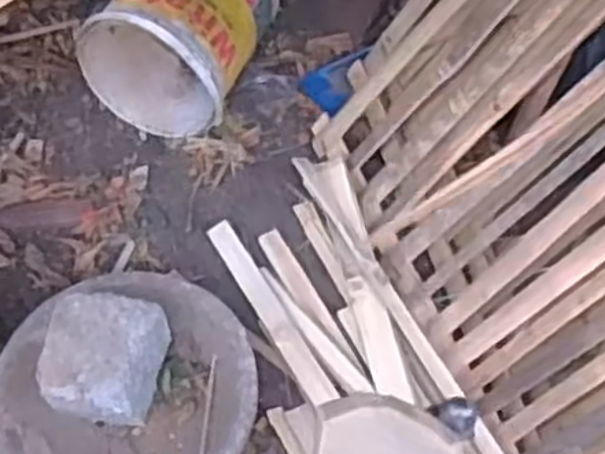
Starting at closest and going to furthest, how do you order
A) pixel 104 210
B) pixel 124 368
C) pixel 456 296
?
pixel 124 368 → pixel 456 296 → pixel 104 210

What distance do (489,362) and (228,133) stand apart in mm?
403

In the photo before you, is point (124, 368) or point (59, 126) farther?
point (59, 126)

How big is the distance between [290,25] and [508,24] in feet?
1.323

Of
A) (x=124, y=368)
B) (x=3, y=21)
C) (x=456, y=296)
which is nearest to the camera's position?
(x=124, y=368)

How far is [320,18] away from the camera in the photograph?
1202 millimetres

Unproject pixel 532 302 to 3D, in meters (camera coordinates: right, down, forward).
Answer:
(0.205, 0.067, 0.853)

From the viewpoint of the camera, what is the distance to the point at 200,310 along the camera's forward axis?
0.900 m

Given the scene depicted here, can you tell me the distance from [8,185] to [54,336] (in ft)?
0.938

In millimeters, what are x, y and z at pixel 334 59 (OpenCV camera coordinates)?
(38, -204, 1128)

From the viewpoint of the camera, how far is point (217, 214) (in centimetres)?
102.2

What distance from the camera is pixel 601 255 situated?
0.786 meters

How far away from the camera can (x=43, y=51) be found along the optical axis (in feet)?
3.788

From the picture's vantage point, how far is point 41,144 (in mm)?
1079

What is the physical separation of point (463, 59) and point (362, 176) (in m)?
0.173

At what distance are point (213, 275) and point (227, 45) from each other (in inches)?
9.89

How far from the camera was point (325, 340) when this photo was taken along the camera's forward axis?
36.49 inches

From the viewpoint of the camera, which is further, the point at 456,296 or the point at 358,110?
the point at 358,110

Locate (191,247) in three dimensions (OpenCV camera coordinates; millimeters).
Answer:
(-121, 22, 1000)

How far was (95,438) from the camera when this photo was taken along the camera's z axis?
85.7 cm

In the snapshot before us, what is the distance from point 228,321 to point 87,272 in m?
0.194

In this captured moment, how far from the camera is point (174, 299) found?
90.5 cm

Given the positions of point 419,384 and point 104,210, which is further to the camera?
point 104,210
